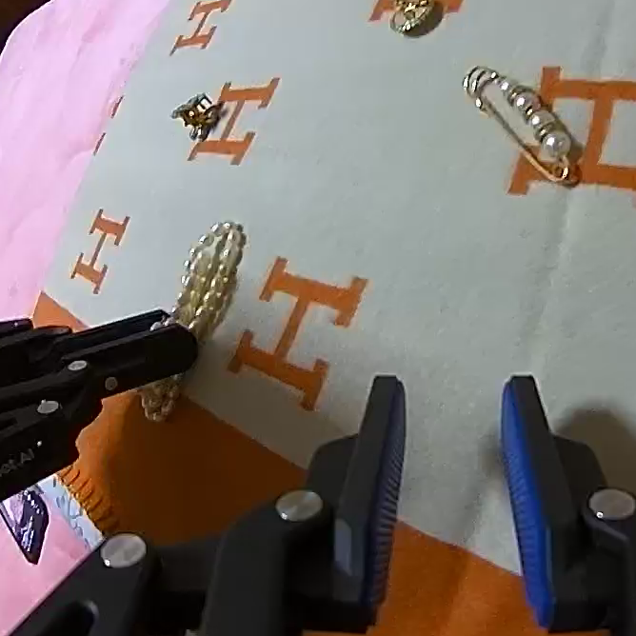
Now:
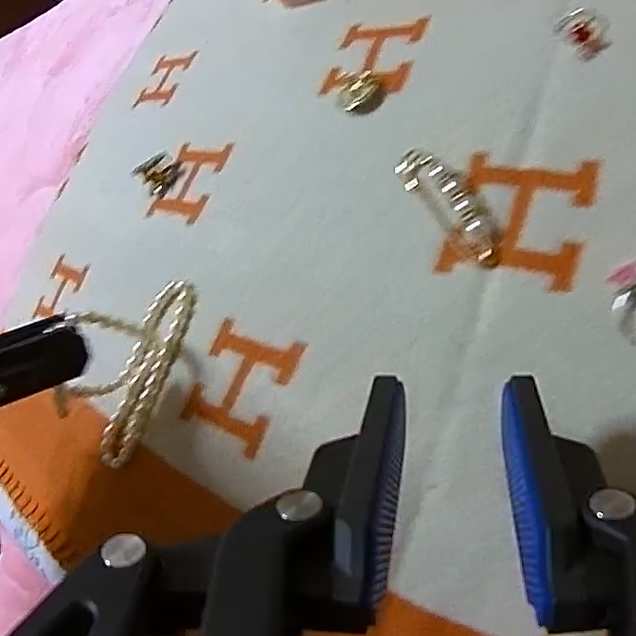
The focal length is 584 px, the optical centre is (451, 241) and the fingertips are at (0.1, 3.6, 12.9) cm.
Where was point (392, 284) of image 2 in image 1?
[462, 209]
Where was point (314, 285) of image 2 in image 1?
[374, 215]
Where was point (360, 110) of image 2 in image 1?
[416, 32]
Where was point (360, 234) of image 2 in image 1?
[423, 159]
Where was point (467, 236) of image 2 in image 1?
[544, 153]
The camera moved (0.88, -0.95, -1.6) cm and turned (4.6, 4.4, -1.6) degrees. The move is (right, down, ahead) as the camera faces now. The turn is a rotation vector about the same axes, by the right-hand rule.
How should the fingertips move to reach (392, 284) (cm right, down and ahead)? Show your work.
Match in image 1: (462, 209)
Lens distortion: small
Without the rotation = (462, 209) rotated by (-4.6, -4.4, 1.6) degrees = (417, 256)
Disparity in y = 256 − 284 = -28 px
Pixels from centre = 256 − 241 = 15 px
Depth = (focal length × move down − pixels from centre × move ahead) / disparity = (584 × (-0.95) − 15 × (-1.6)) / (-28) = (-554.8 − (-24)) / (-28) = -530.8 / (-28) = 19.0 cm
Right of the camera = (x − centre x) × depth / focal length = (392 − 451) × 19.0 / 584 = -1.9 cm
Down from the camera = (y − centre y) × depth / focal length = (284 − 241) × 19.0 / 584 = 1.4 cm
From the fingertips = (right, down, depth) − fingertips = (-1.9, 1.4, 19.0) − (0.1, 3.6, 12.9) = (-2.0, -2.2, 6.1) cm
Would the fingertips close on that exact spot? no
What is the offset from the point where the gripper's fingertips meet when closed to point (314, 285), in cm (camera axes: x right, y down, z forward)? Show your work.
Match in image 1: (374, 215)
Lens distortion: small
Without the rotation = (374, 215) rotated by (-4.6, -4.4, 1.6) degrees = (328, 259)
Disparity in y = 259 − 285 = -26 px
Pixels from centre = 259 − 241 = 18 px
Depth = (focal length × move down − pixels from centre × move ahead) / disparity = (584 × (-0.95) − 18 × (-1.6)) / (-26) = (-554.8 − (-28.8)) / (-26) = -526 / (-26) = 20.2 cm
Right of the camera = (x − centre x) × depth / focal length = (314 − 451) × 20.2 / 584 = -4.7 cm
Down from the camera = (y − centre y) × depth / focal length = (285 − 241) × 20.2 / 584 = 1.5 cm
From the fingertips = (right, down, depth) − fingertips = (-4.7, 1.5, 20.2) − (0.1, 3.6, 12.9) = (-4.8, -2.1, 7.3) cm
Would the fingertips close on that exact spot? no
